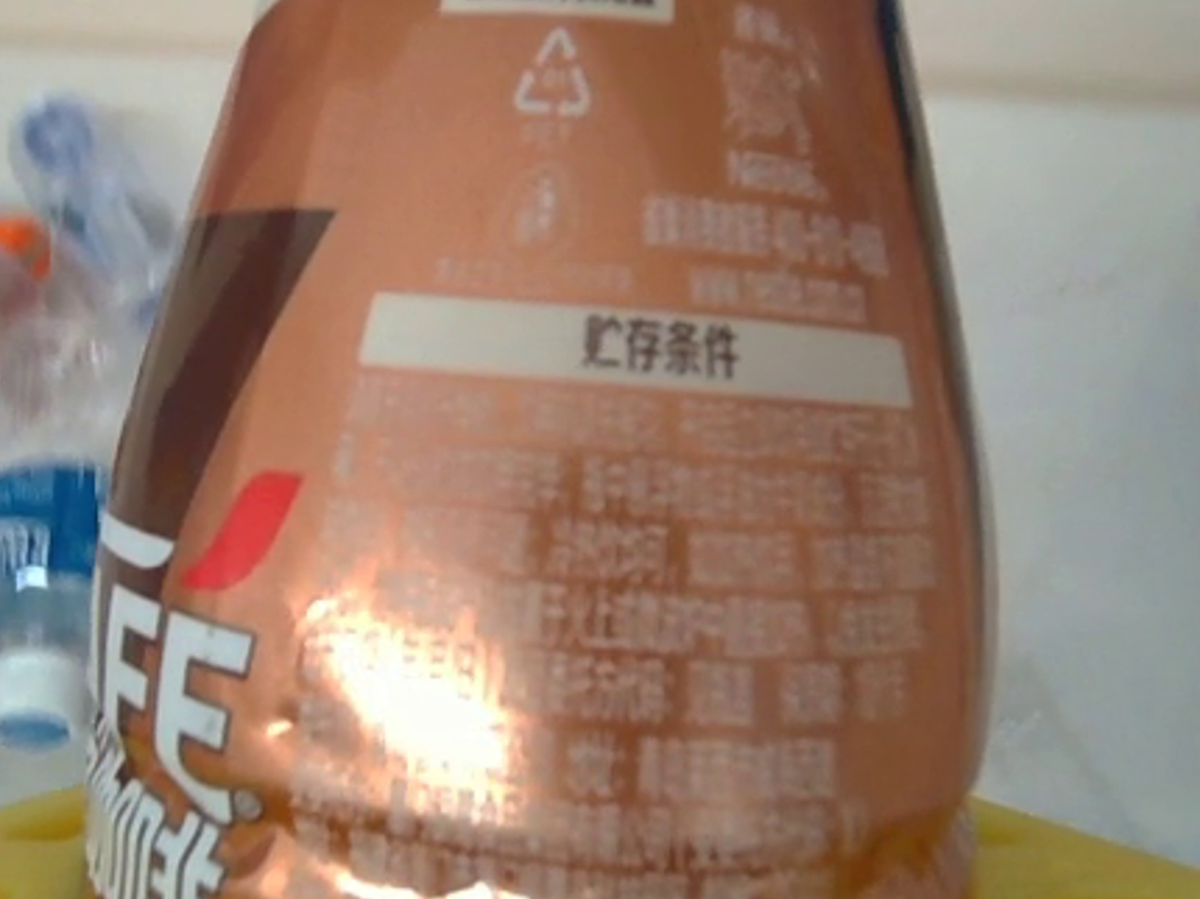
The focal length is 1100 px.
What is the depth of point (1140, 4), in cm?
46.2
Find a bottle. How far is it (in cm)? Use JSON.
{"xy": [542, 612], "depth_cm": 5.5}
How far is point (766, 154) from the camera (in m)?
0.063
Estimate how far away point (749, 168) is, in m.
0.062
